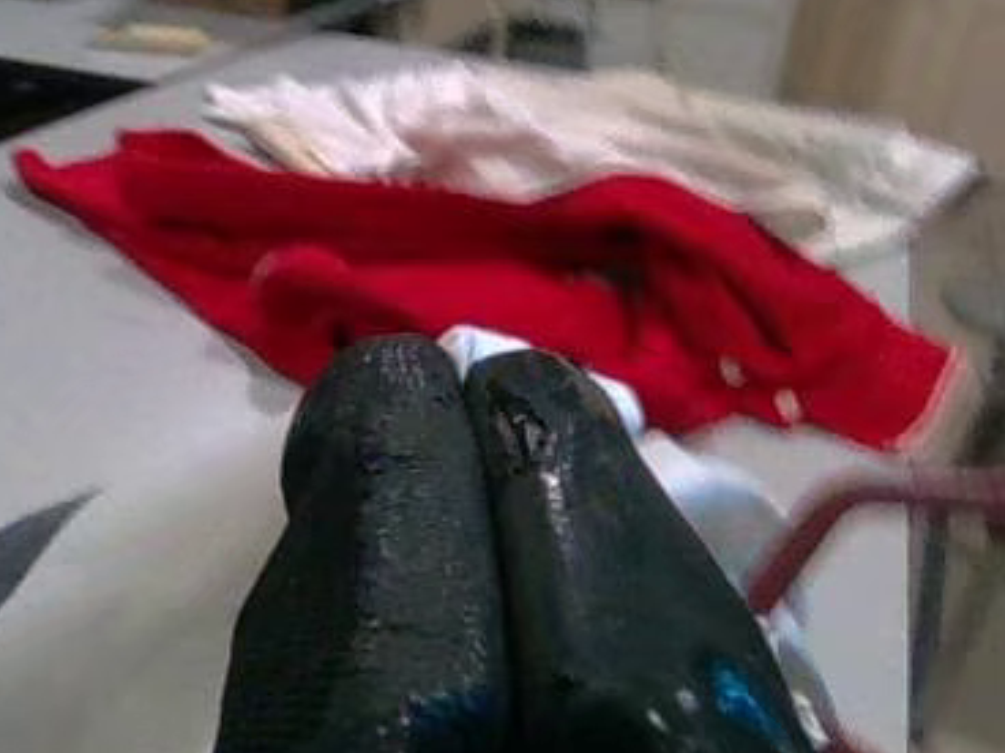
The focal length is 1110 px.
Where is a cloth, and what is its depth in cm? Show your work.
Location: (632, 276)
Edges: (85, 225), (931, 342)
Apparent size = √((931 - 85)² + (342 - 225)²) = 854 px
Actual size ≈ 52.9 cm
Depth = focal length × actual size / apparent size = 1110 × 52.9 / 854 = 68.8 cm
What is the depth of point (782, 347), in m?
0.61
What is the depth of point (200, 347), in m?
0.62
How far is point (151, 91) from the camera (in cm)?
102.9
